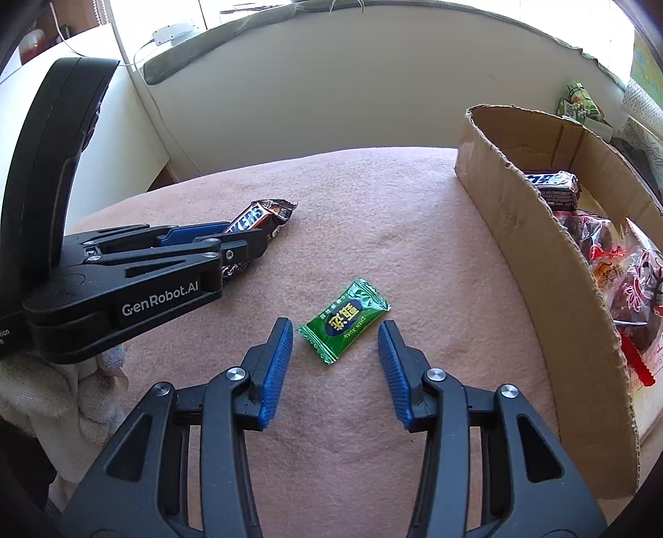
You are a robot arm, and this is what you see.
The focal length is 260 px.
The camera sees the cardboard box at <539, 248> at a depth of 92 mm.
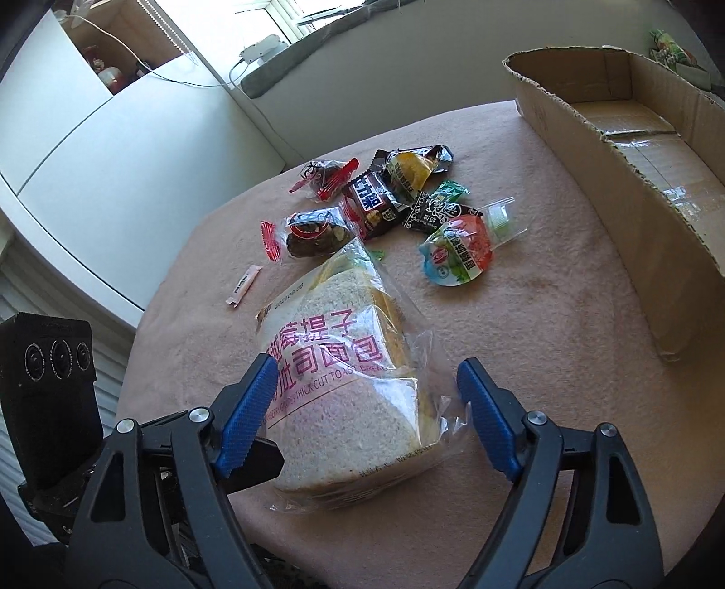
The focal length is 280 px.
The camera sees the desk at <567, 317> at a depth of 103 mm.
